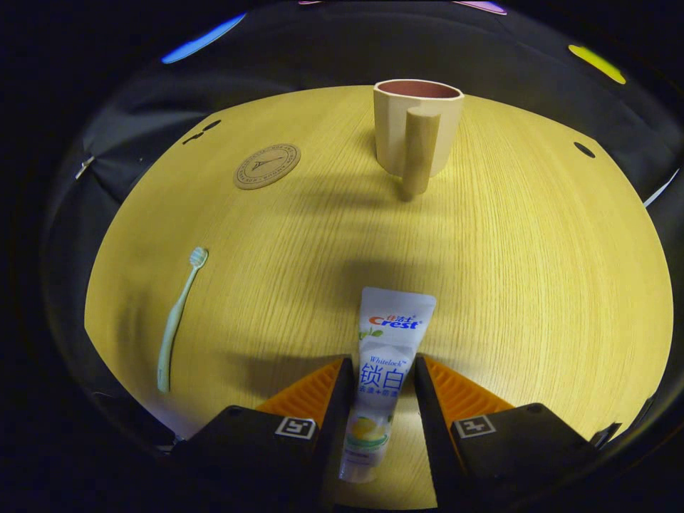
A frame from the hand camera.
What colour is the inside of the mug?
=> Reddish brown
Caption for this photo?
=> Gripper holding a toothpaste tube
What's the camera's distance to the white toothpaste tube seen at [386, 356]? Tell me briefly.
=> About 4.8 inches from the camera.
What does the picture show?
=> A gripper holds a tube of Crest toothpaste over a wooden tabletop with a mug, a round coaster and a toothbrush on it.
